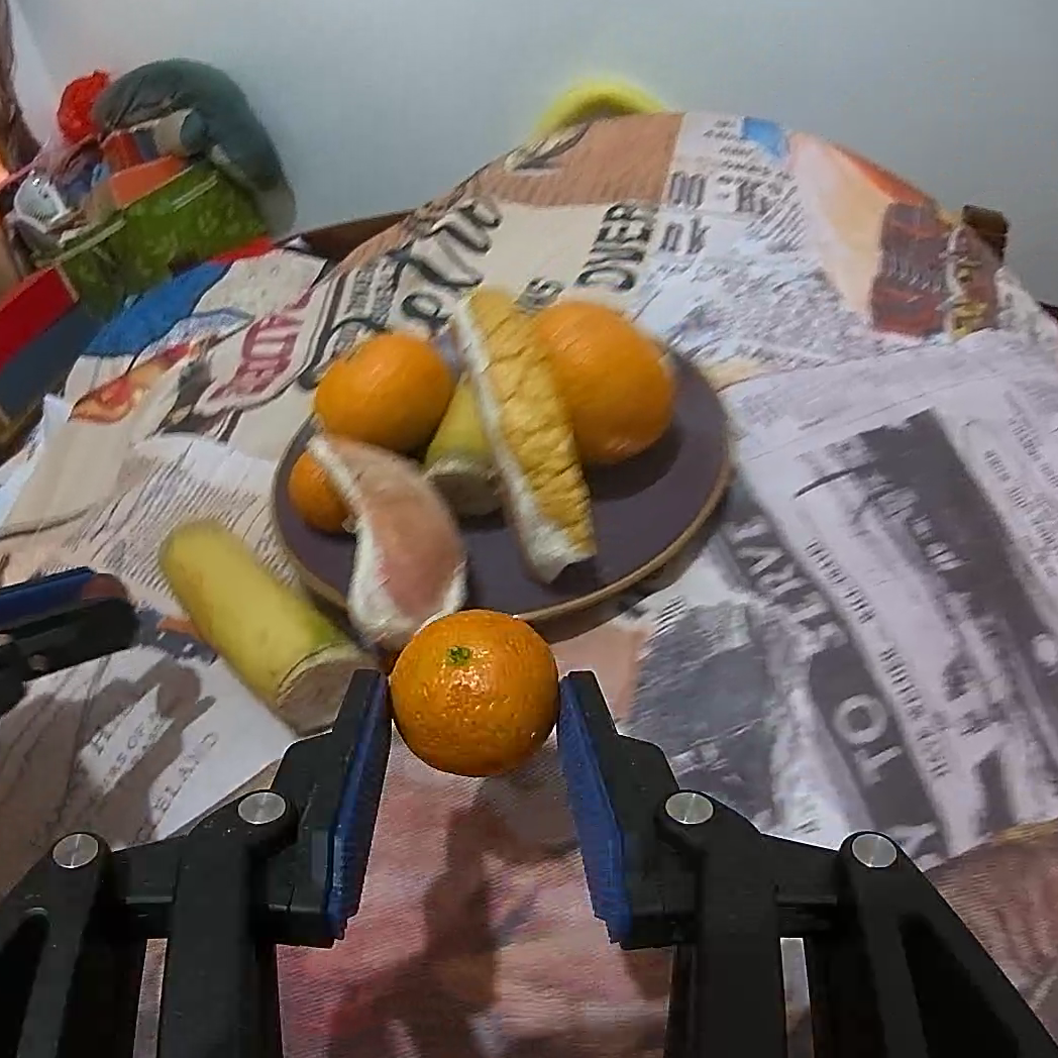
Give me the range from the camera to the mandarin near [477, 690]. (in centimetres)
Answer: 11.0 centimetres
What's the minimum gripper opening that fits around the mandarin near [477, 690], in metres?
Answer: 0.032 metres
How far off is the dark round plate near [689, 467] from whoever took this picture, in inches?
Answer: 8.9 inches
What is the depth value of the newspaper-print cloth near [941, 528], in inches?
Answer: 7.4 inches
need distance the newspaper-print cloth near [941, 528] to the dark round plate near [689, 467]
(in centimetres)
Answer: 10.6 centimetres
